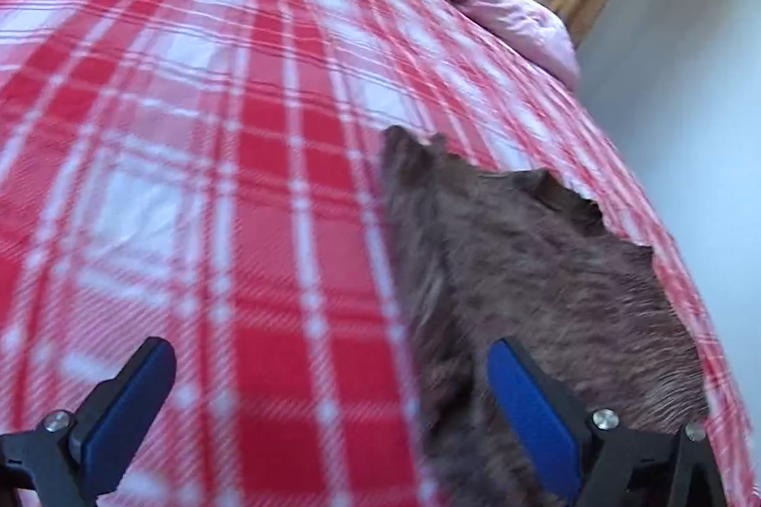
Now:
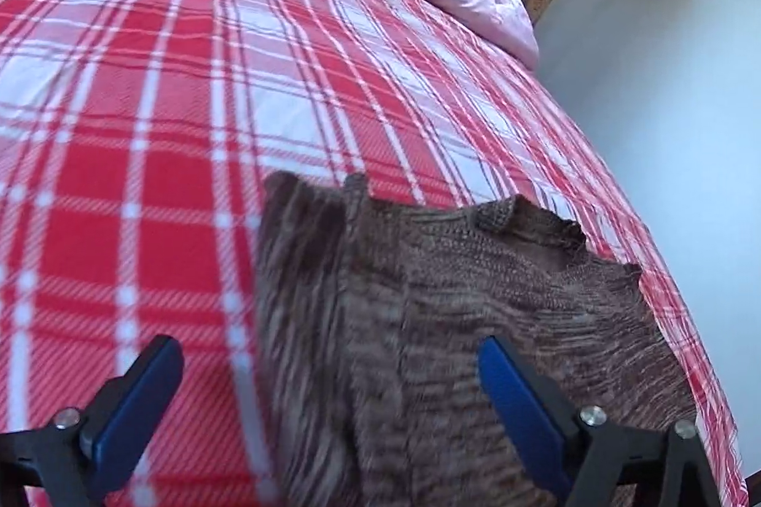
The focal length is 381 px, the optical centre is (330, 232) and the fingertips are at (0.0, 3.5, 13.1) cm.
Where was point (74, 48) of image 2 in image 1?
[222, 35]
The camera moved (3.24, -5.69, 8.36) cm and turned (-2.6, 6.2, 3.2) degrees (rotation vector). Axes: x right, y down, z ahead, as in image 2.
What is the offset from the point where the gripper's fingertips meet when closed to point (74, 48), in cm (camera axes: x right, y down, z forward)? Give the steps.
In image 1: (222, 35)
Lens distortion: too large to triangulate
Depth ~ 17.6 cm
Right of the camera ~ -15.9 cm
Down from the camera ~ -11.5 cm
From the fingertips = (right, down, depth) - fingertips = (-15.9, -11.5, 17.6) - (0.0, 3.5, 13.1) = (-15.9, -15.0, 4.5) cm
Between the fingers? no
